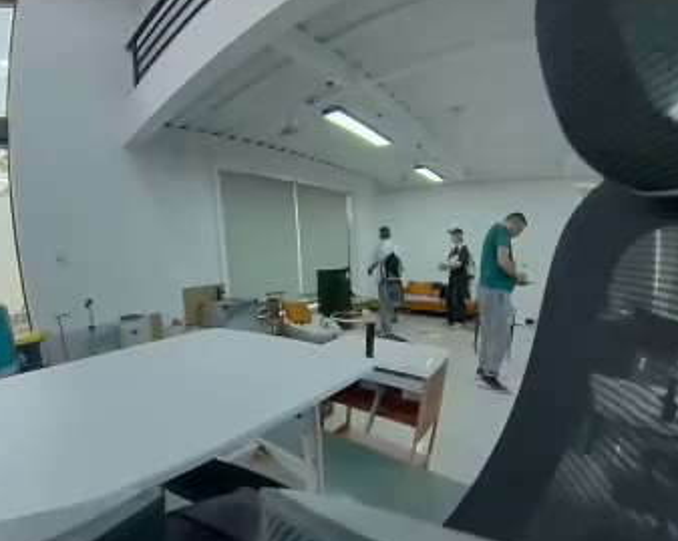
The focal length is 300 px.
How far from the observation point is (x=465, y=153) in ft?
16.20

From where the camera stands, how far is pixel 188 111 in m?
2.78

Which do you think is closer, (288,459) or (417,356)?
(288,459)

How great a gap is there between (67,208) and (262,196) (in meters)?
2.66

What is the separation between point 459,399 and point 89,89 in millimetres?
4618

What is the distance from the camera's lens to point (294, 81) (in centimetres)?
268.6

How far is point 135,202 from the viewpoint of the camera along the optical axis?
2731 millimetres

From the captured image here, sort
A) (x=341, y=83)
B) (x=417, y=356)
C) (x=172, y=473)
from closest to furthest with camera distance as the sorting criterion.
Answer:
(x=172, y=473) → (x=417, y=356) → (x=341, y=83)

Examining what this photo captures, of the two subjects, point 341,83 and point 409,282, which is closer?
point 341,83

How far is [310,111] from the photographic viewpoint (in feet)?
11.00

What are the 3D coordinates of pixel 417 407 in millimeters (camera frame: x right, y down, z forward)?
(460, 709, 1620)

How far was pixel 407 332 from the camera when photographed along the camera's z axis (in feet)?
16.16

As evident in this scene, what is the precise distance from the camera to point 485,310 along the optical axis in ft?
9.78

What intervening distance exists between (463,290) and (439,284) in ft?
2.49

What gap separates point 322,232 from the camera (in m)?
5.58

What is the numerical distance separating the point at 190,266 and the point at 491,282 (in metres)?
3.12

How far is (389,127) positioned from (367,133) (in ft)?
2.68

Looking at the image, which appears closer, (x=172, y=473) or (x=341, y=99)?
(x=172, y=473)

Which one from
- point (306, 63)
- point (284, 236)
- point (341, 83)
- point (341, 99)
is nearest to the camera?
point (306, 63)

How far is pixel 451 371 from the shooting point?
3300 millimetres

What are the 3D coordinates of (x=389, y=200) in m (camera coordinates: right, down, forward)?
(0.979, -1.337, 6.208)

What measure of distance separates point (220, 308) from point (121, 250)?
123.5 cm

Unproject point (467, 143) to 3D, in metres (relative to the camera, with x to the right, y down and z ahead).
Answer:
(1.865, -1.781, 4.501)
